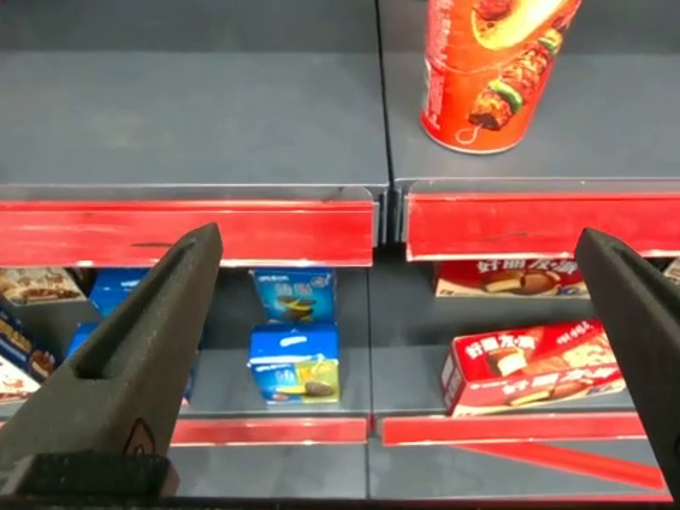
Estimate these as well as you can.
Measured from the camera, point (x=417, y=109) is 31.3 centimetres away.
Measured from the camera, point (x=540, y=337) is 52.0 centimetres away.
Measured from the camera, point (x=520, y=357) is 50.8 centimetres away.
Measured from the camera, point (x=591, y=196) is 25.8 centimetres away.
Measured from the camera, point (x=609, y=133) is 28.3 centimetres away.
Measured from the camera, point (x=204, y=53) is 36.8 centimetres away.
